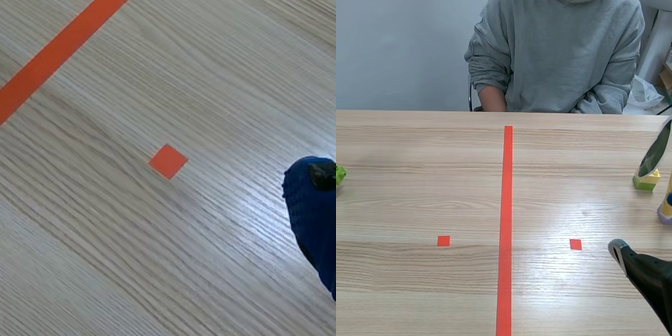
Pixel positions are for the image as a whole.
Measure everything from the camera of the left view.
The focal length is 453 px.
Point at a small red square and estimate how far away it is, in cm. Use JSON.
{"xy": [169, 163], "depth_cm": 31.7}
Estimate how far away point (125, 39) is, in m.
0.352
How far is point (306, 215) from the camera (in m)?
0.106
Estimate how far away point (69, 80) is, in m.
0.334
